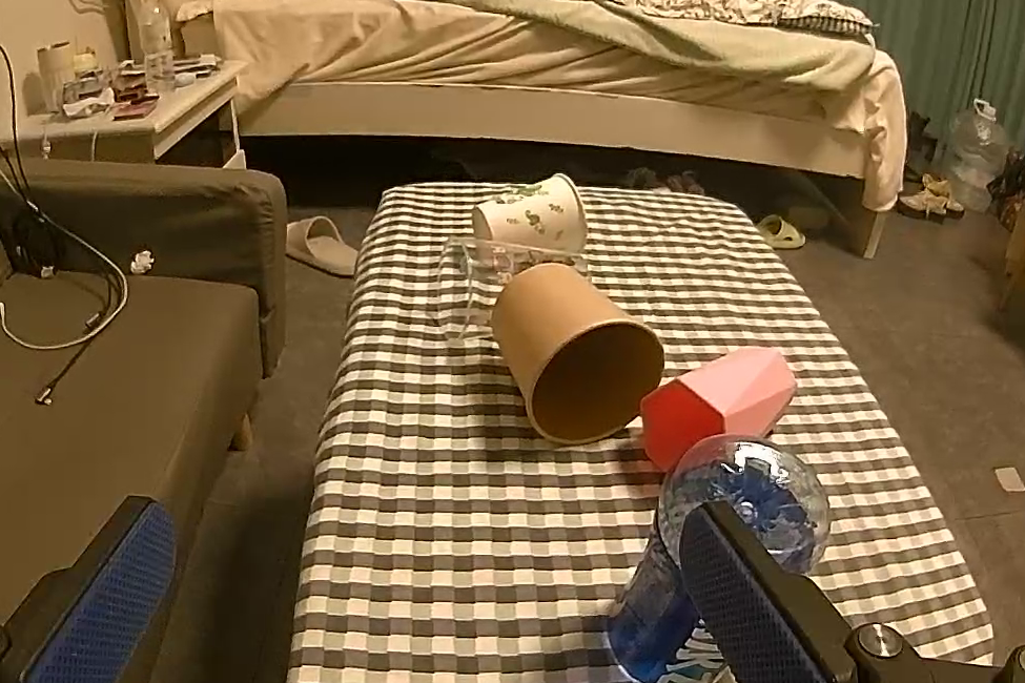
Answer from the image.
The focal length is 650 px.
1. How long is the patterned white cup at (x=534, y=214) in centimeters?
8.4 centimeters
2. how far away is the patterned white cup at (x=534, y=214) from the camera in this shot
Use centimeters.
51.7 centimeters
3. Which one is closer up, the cluttered nightstand at (x=172, y=124) or the brown paper cup at (x=593, y=375)?
the brown paper cup
4. Q: distance between the brown paper cup at (x=593, y=375) and the patterned white cup at (x=534, y=214) in centimeters?
16.7 centimeters
